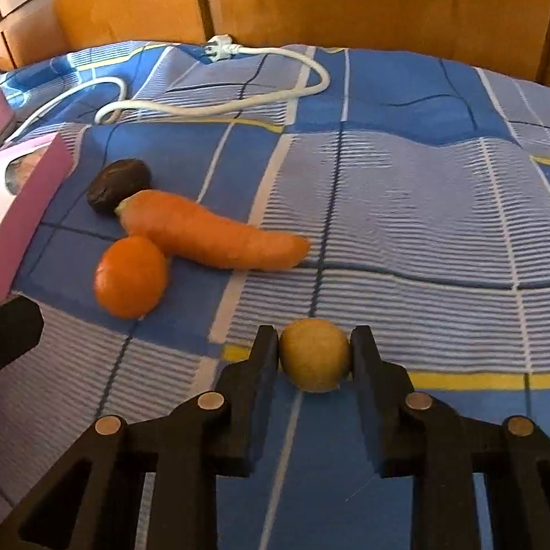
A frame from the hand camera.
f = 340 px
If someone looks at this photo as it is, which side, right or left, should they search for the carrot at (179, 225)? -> left
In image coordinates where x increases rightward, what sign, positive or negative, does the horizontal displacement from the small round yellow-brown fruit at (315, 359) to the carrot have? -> negative
